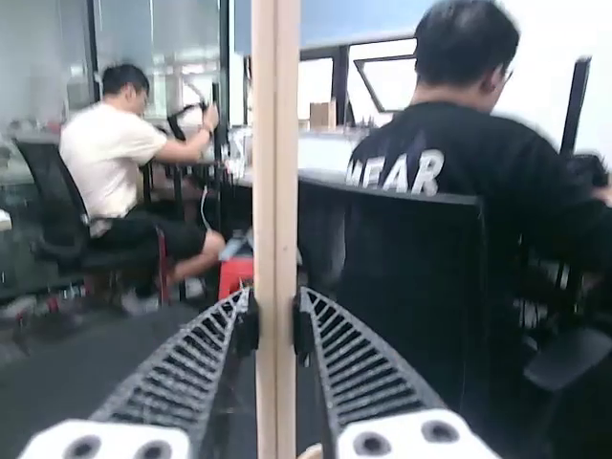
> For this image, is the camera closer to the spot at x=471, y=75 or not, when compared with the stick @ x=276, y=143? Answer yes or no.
no
